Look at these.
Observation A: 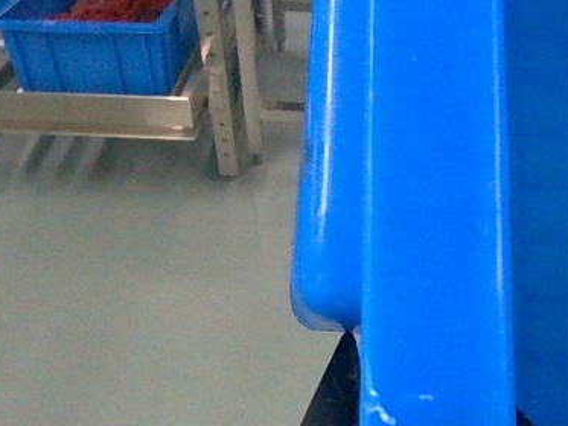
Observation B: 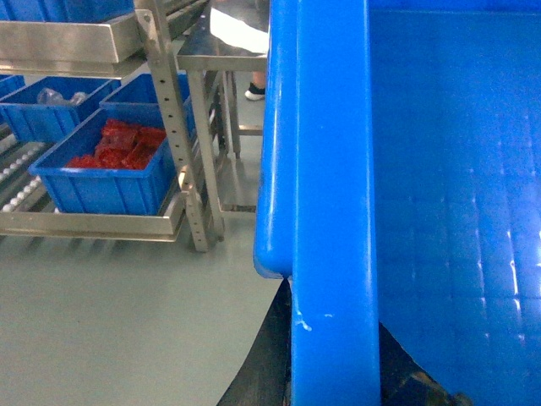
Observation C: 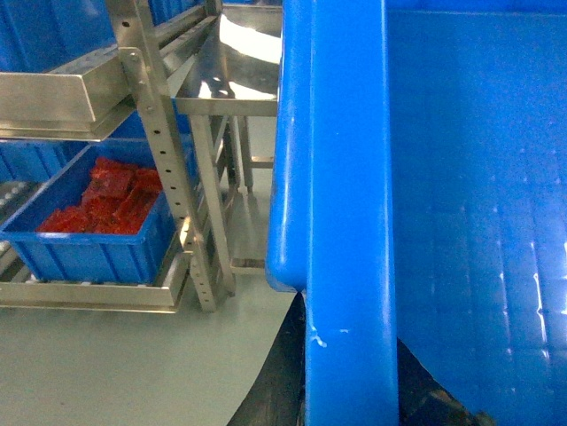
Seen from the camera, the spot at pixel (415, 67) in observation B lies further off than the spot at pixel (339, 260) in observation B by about 186 millimeters.
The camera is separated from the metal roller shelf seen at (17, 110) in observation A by 1343 millimeters.
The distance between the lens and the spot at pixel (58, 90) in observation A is 1328 millimeters.
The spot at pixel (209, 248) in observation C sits 1189 millimeters from the camera.
